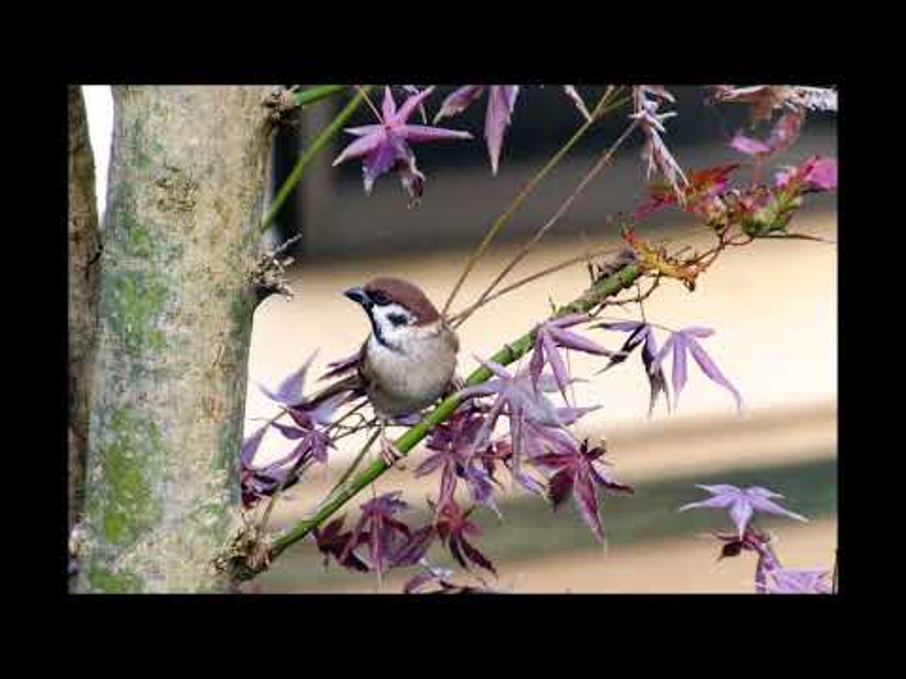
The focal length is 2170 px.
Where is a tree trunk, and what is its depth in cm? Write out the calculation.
Pixel: (174, 336)
Edges: (148, 589), (197, 87)
Apparent size = √((197 − 148)² + (589 − 87)²) = 504 px
Real size ≈ 24.9 cm
Distance from the camera = focal length × real size / apparent size = 2170 × 24.9 / 504 = 107.2 cm
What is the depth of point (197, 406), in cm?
106.9
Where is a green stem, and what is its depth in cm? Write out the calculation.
Pixel: (450, 406)
Edges: (238, 576), (635, 263)
Apparent size = √((635 − 238)² + (576 − 263)²) = 506 px
Real size ≈ 25.2 cm
Distance from the camera = focal length × real size / apparent size = 2170 × 25.2 / 506 = 108.1 cm
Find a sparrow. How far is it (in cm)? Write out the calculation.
Pixel: (399, 351)
Edges: (384, 446), (404, 281)
Apparent size = √((404 − 384)² + (446 − 281)²) = 166 px
Real size ≈ 9.4 cm
Distance from the camera = focal length × real size / apparent size = 2170 × 9.4 / 166 = 122.9 cm
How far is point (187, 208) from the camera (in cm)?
106.3
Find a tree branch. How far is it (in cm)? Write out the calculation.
Pixel: (80, 293)
Edges: (72, 523), (80, 89)
Apparent size = √((80 − 72)² + (523 − 89)²) = 434 px
Real size ≈ 23.3 cm
Distance from the camera = focal length × real size / apparent size = 2170 × 23.3 / 434 = 116.5 cm
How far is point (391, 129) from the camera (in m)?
1.100
